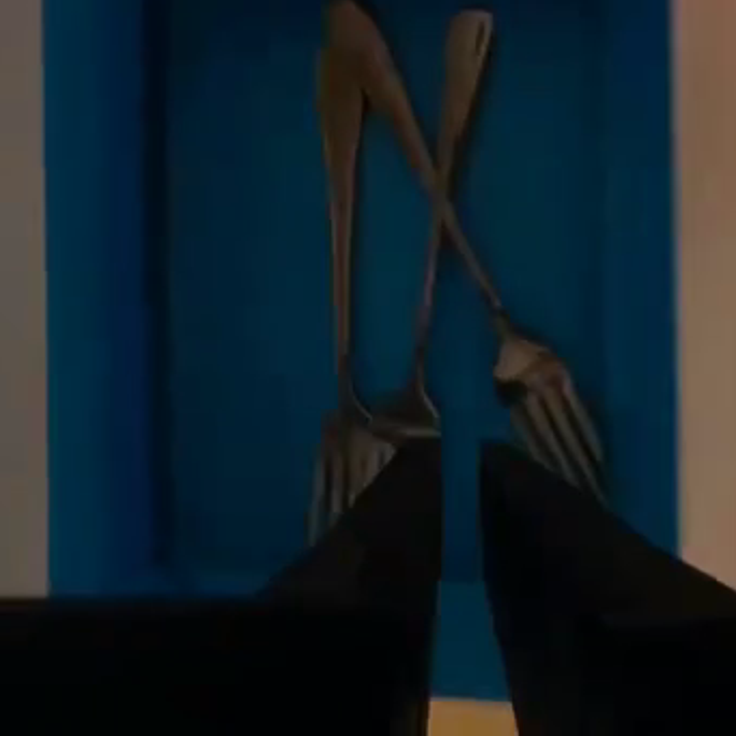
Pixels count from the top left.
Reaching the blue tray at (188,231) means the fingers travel 9.5 cm to the left, 1.0 cm up and 16.6 cm forward.
